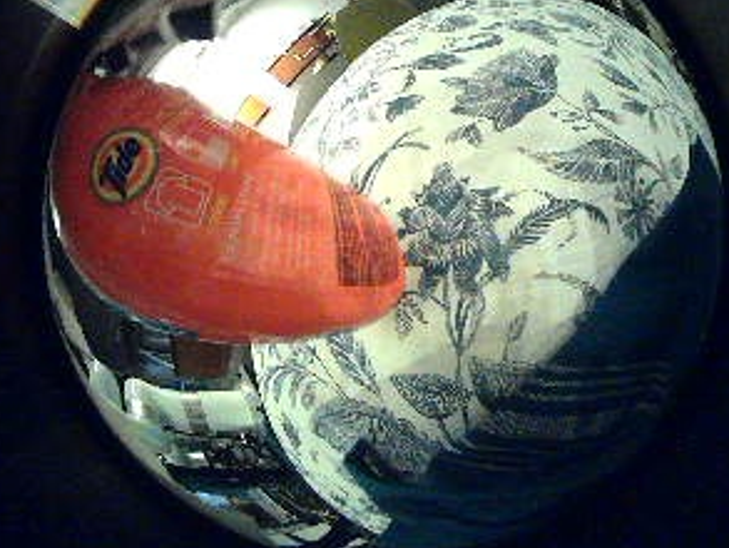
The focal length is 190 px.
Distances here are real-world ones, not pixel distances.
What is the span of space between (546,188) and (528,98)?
0.256ft

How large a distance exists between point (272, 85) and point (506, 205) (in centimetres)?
530.0

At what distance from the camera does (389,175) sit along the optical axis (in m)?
0.13

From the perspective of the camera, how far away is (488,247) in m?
0.09

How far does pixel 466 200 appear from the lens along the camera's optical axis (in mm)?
95

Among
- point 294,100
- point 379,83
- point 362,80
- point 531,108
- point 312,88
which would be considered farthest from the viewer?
point 294,100

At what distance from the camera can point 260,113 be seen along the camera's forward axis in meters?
3.12

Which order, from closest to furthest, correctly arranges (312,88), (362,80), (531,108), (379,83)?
(531,108), (379,83), (362,80), (312,88)

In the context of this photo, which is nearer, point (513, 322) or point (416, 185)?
point (513, 322)

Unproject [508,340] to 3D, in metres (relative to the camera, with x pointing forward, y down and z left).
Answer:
(0.078, 0.038, -0.070)

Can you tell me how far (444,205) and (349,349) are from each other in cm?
11.9

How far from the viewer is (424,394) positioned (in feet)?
0.34

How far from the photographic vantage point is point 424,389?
4.04 inches

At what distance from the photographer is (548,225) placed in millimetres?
66

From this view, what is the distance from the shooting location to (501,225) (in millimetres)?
83

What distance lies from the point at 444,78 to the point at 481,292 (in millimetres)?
187

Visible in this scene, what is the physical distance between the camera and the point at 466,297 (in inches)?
3.68

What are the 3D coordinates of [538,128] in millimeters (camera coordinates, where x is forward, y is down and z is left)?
(61, -84, -111)

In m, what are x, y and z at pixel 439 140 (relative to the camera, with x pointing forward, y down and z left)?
(0.105, -0.094, -0.053)

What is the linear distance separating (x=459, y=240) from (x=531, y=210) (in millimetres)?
44

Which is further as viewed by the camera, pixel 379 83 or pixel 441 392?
pixel 379 83

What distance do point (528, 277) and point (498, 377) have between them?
5.4cm

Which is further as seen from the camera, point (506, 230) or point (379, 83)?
point (379, 83)
